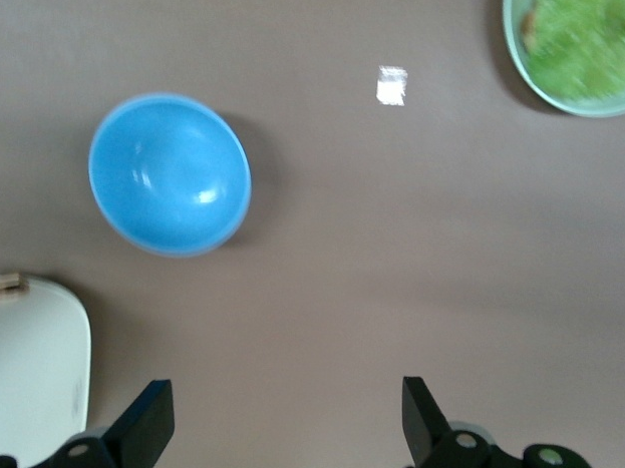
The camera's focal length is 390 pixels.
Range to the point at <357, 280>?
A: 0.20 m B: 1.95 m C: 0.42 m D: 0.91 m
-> C
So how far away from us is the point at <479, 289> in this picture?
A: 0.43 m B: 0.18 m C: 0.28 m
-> A
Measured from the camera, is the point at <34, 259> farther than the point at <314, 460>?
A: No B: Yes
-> A
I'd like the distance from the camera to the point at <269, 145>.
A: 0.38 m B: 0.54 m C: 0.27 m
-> A
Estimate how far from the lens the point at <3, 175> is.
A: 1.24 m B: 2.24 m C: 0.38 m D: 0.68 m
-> C
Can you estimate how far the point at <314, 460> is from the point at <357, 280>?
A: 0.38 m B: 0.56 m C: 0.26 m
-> C
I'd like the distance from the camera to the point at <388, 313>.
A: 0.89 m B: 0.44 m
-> B
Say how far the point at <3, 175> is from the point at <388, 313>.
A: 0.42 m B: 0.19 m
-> A
